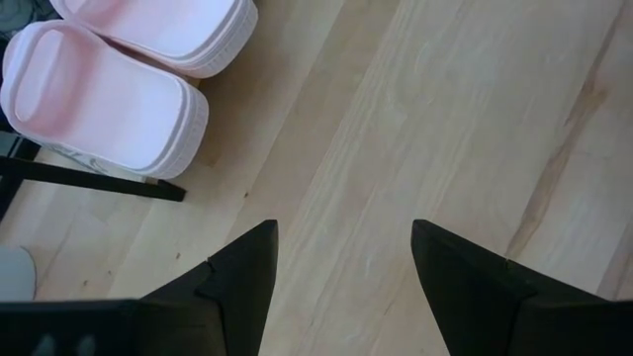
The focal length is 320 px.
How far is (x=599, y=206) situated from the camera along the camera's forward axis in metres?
0.187

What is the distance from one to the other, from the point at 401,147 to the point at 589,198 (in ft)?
0.385

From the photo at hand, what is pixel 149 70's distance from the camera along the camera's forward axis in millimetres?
239

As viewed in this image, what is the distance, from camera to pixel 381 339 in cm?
21.3

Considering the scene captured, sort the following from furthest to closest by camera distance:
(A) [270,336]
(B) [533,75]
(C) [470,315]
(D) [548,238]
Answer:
(A) [270,336] → (B) [533,75] → (D) [548,238] → (C) [470,315]

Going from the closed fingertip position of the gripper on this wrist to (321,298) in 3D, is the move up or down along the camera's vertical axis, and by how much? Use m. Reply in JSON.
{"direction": "down", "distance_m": 0.066}

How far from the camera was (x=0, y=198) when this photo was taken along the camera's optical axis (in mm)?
381

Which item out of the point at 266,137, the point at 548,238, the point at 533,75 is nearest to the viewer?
the point at 548,238

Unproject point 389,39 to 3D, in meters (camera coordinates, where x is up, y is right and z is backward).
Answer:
(0.115, 0.057, -0.259)

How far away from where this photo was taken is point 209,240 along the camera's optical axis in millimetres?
277

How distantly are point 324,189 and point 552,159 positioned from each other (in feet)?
0.501

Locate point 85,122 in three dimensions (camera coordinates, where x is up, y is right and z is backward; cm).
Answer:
(4.8, -19.0, -25.9)

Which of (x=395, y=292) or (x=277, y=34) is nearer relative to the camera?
(x=395, y=292)

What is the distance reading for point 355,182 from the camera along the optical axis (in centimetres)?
24.3

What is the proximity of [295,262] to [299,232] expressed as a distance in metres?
0.023

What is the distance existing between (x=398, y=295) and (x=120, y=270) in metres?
0.261

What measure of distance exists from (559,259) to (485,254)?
153 mm

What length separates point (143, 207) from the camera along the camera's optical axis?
0.312 metres

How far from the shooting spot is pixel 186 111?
8.51 inches

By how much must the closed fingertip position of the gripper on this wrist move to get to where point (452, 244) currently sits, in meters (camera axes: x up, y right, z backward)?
(0.002, 0.025, 0.025)

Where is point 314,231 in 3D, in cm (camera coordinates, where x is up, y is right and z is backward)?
(-3.9, -0.4, -24.6)

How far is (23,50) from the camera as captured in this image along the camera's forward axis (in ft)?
0.791

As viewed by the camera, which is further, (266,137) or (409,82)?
(266,137)

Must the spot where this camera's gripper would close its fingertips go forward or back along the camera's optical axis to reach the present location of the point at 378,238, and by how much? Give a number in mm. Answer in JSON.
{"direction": "forward", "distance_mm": 118}

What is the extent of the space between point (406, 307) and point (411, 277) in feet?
0.064

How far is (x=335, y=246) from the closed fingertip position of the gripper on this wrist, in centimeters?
13.1
